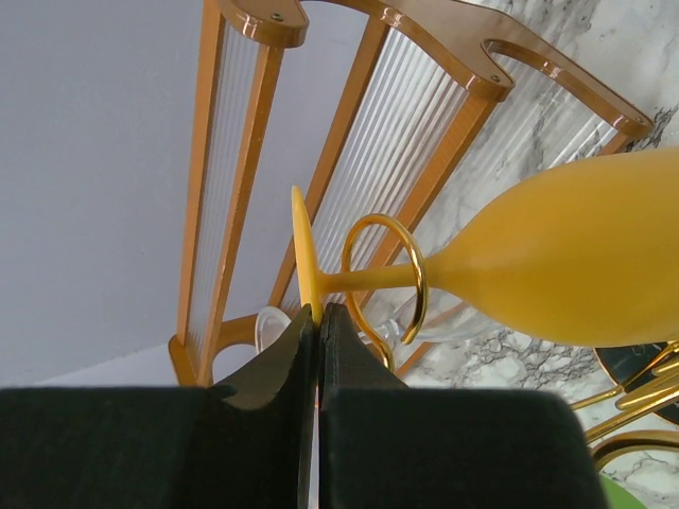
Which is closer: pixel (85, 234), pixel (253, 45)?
pixel (253, 45)
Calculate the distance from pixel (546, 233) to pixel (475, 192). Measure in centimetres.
34.9
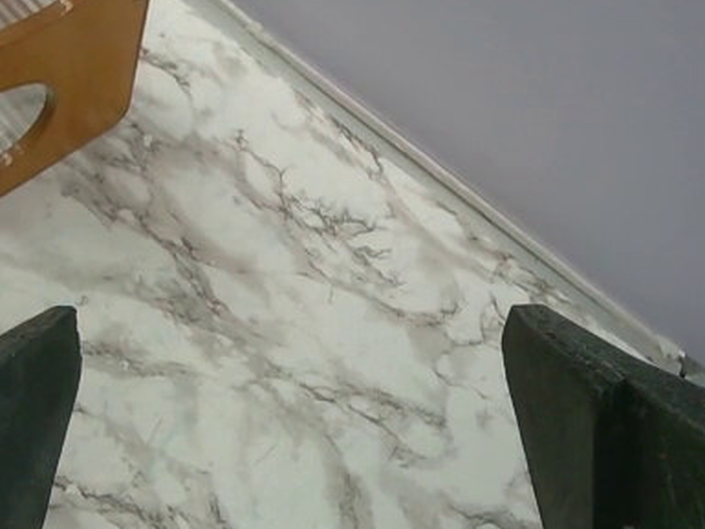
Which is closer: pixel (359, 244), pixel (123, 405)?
pixel (123, 405)
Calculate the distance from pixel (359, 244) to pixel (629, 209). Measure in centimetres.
24.0
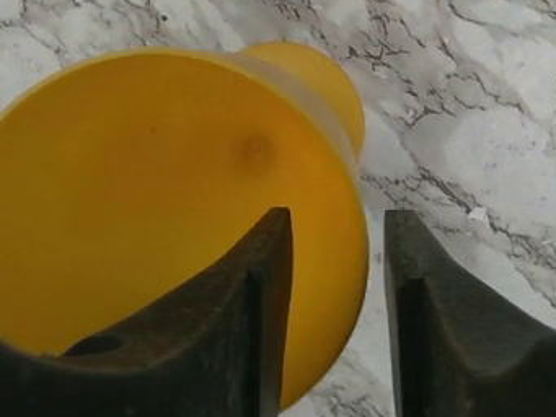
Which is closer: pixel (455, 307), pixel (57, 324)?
pixel (455, 307)
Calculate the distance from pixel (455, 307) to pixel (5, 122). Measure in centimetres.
8.9
